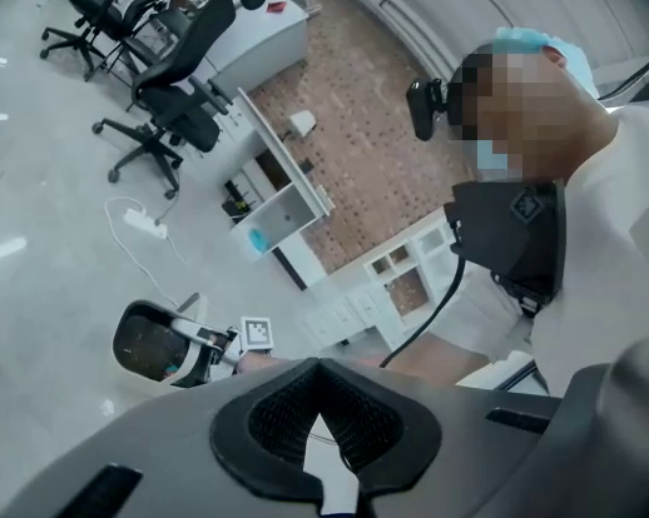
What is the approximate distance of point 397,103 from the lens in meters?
1.55

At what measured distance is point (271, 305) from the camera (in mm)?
1369

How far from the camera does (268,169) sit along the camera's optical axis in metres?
1.65

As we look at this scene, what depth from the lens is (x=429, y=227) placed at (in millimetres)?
1628

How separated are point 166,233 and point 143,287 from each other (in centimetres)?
33.1

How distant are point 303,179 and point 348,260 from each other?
3.455 ft

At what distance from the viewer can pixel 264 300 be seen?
132.1 centimetres

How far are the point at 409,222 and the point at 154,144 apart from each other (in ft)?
7.21

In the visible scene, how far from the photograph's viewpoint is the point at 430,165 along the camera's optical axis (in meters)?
1.74

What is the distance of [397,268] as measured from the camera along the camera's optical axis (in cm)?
188.1

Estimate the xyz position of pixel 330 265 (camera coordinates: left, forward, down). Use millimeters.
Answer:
(-62, 2042, 74)

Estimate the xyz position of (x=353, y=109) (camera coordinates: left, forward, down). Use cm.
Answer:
(-30.0, 158.5, -146.4)

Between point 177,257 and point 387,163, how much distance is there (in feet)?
6.25

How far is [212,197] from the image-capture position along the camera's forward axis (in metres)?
1.39

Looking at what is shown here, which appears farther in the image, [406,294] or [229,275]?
[406,294]

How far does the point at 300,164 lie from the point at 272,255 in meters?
0.93

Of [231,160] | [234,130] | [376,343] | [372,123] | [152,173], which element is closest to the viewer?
[152,173]

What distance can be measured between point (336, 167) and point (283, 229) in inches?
31.38

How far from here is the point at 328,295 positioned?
1587mm

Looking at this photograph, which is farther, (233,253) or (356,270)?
(356,270)

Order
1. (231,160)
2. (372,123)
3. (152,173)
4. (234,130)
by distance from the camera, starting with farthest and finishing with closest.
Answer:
1. (372,123)
2. (231,160)
3. (234,130)
4. (152,173)

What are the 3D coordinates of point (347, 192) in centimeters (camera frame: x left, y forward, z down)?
(-23.2, 182.3, -66.5)

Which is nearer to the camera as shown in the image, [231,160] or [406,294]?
[231,160]
